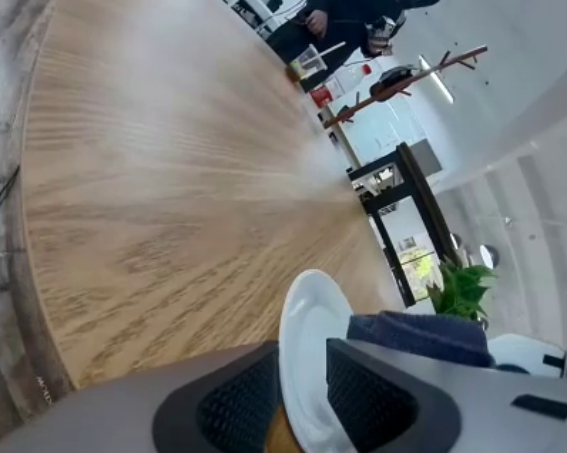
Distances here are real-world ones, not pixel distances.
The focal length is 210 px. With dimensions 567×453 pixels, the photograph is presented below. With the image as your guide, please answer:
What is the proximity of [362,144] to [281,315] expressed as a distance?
5021mm

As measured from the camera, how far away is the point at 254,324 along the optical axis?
123 millimetres

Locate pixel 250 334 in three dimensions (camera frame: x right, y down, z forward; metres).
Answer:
(-0.020, 0.063, 0.117)

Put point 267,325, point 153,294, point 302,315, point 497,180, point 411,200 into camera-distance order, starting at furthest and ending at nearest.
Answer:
point 497,180 > point 411,200 > point 302,315 > point 267,325 > point 153,294

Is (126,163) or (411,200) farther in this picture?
(411,200)

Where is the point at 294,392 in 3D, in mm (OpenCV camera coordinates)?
(5, 104, 114)

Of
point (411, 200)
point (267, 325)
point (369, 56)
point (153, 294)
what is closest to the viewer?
point (153, 294)

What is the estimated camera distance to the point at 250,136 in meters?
0.224

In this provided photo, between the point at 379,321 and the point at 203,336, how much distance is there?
0.089 m

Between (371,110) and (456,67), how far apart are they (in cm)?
209.5

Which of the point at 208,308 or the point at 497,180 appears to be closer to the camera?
the point at 208,308

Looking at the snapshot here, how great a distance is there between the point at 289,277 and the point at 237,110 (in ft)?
0.613

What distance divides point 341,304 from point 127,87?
9.74 inches

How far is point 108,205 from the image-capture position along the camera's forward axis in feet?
0.268

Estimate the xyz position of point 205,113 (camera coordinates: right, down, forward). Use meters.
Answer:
(-0.067, -0.097, 0.171)

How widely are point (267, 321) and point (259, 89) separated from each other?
35.1 centimetres

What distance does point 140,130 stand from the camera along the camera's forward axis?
0.109 meters

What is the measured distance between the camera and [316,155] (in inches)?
17.58

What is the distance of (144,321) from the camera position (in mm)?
76

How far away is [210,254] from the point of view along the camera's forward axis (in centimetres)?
12.0

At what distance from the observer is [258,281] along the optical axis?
144 mm

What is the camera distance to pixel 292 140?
1.157 ft

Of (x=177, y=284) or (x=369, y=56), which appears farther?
(x=369, y=56)
